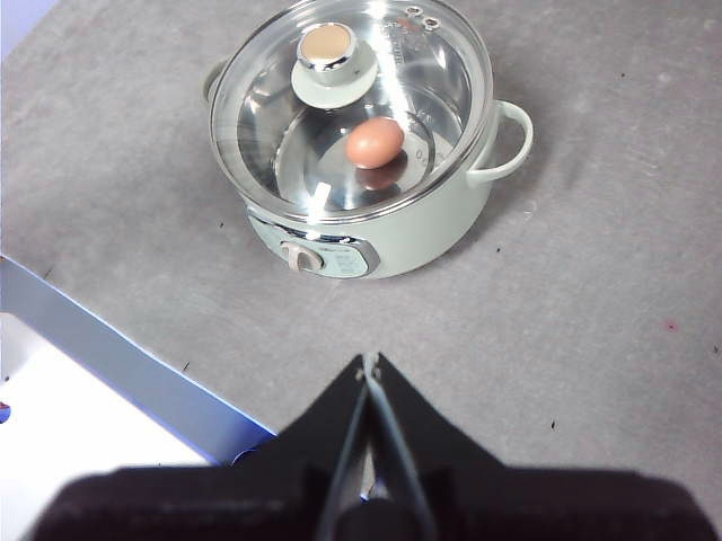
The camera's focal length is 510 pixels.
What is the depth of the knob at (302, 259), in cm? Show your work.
Physical size ~ 3.4 cm
Edges: (284, 252), (321, 266)
Size in the image = sqrt((321 - 284)**2 + (266 - 252)**2) = 40 px
Distance = focal length * physical size / size in the image = 510 * 3.4 / 40 = 43.4 cm
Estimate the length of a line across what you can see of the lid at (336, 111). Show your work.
Physical size ~ 24.2 cm
Edges: (211, 111), (486, 111)
Size in the image = 486 - 211 = 275 px
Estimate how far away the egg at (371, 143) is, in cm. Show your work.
Physical size ~ 5.7 cm
Edges: (348, 156), (401, 129)
Size in the image = sqrt((401 - 348)**2 + (156 - 129)**2) = 59 px
Distance = focal length * physical size / size in the image = 510 * 5.7 / 59 = 49.3 cm
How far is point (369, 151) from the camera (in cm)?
47.9
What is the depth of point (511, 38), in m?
0.596
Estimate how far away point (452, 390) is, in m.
0.454
